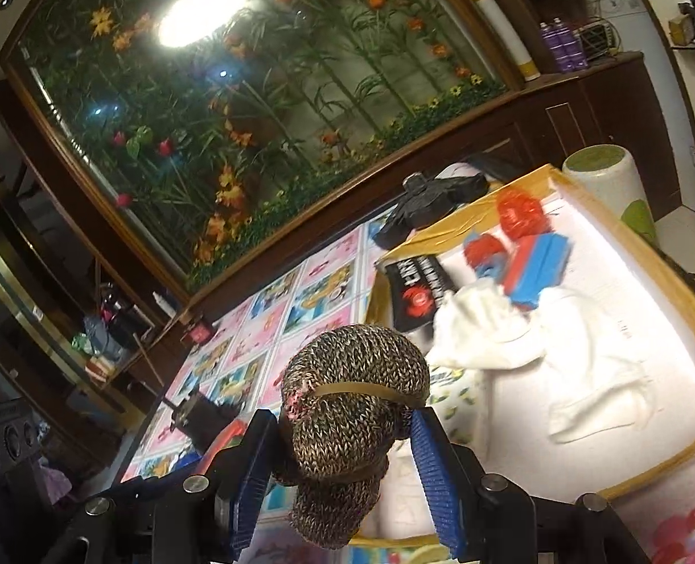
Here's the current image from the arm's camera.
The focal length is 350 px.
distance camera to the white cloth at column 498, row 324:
24.3 centimeters.
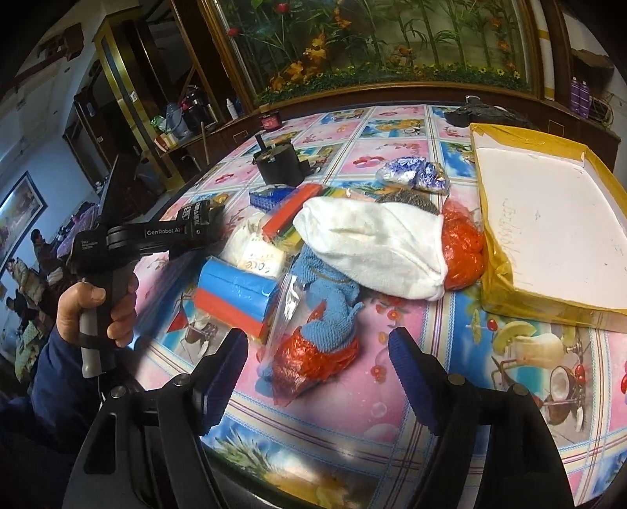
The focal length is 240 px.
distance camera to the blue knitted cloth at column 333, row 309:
16.0 centimeters.
